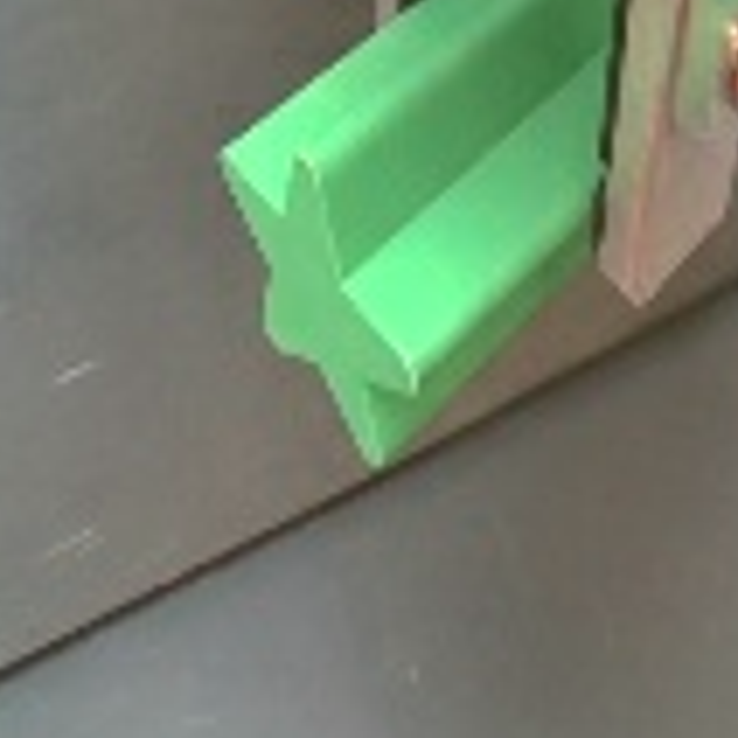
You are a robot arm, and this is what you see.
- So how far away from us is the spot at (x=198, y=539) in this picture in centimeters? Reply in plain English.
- From the lens, the spot at (x=198, y=539) is about 30.5 cm away.
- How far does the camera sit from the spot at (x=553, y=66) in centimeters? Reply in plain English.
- Measured from the camera, the spot at (x=553, y=66) is 14.1 cm away.
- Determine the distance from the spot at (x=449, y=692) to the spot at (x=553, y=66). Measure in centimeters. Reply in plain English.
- The 3D distance between the spot at (x=449, y=692) and the spot at (x=553, y=66) comes to 18.2 cm.
